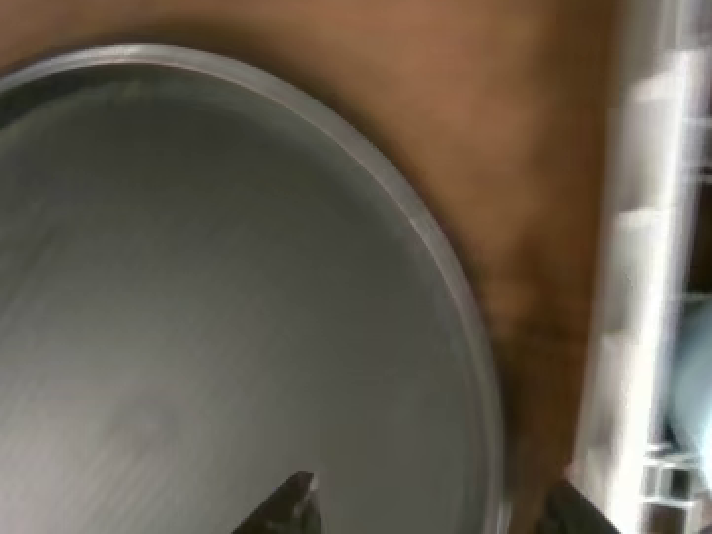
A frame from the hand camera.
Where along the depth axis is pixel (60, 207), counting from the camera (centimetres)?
34.1 centimetres from the camera.
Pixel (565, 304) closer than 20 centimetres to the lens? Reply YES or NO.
NO
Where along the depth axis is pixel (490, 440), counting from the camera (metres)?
It's 0.270 metres away.
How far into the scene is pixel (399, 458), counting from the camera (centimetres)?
29.3 centimetres from the camera.
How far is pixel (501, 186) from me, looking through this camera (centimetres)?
27.3 centimetres, roughly.
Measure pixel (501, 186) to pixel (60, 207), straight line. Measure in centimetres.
I get 22.3 centimetres.
